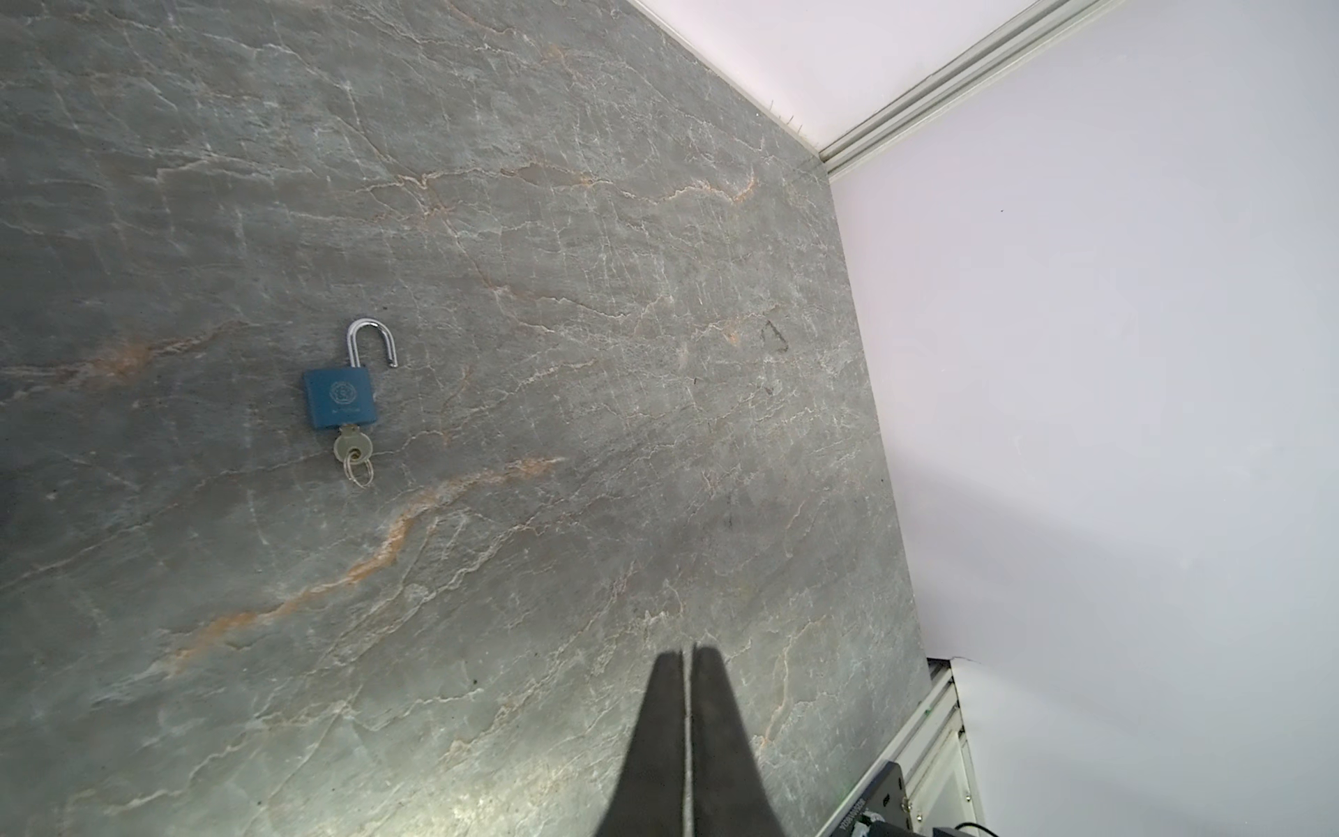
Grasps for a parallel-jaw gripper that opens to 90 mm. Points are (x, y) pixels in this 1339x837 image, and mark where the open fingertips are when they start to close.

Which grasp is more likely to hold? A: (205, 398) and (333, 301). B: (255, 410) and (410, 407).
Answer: B

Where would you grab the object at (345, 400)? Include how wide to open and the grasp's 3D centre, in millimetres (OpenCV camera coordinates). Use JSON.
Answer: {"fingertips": [[275, 423], [398, 413]], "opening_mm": 46, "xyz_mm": [-154, 2, 215]}

